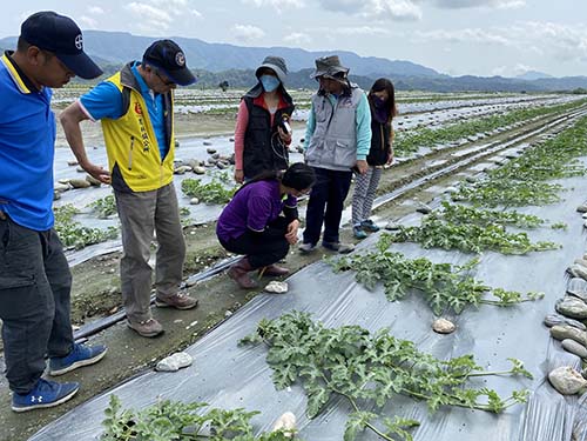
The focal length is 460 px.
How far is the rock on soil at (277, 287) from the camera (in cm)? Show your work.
Opposite edges: (264, 286), (288, 288)
Actual size ≈ 20.0 cm
Size in the image = √((288 − 264)² + (288 − 286)²) = 24 px
Distance = focal length × actual size / size in the image = 460 × 20.0 / 24 = 383.3 cm
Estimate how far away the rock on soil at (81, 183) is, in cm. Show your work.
Opposite edges: (69, 183), (90, 183)
Actual size ≈ 30.9 cm
Size in the image = 90 − 69 = 21 px
Distance = focal length × actual size / size in the image = 460 × 30.9 / 21 = 676.9 cm
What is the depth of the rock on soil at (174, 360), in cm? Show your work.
Opposite edges: (155, 370), (191, 355)
Actual size ≈ 24.2 cm
Size in the image = √((191 − 155)² + (370 − 355)²) = 39 px
Distance = focal length × actual size / size in the image = 460 × 24.2 / 39 = 285.4 cm
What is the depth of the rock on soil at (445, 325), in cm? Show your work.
Opposite edges: (431, 326), (455, 326)
Actual size ≈ 17.4 cm
Size in the image = 455 − 431 = 24 px
Distance = focal length × actual size / size in the image = 460 × 17.4 / 24 = 333.5 cm
